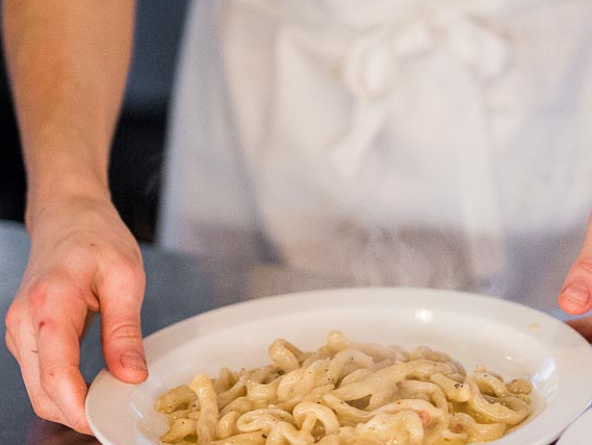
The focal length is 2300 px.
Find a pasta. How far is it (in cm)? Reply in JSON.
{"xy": [344, 405], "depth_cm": 116.8}
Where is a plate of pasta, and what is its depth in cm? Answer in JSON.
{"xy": [345, 391], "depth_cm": 118.3}
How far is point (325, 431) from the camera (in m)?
1.162
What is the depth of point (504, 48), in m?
1.577
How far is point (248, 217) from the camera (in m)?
1.712
